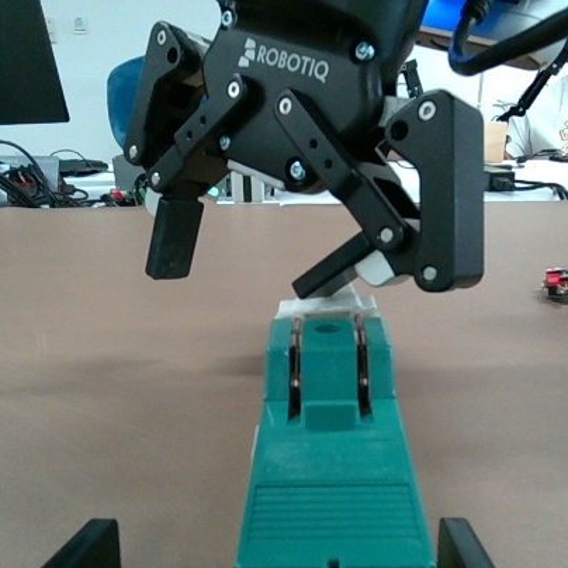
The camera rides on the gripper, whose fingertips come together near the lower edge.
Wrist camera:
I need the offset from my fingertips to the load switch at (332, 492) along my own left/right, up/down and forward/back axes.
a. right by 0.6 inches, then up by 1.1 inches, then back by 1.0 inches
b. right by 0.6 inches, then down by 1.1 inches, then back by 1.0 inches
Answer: a
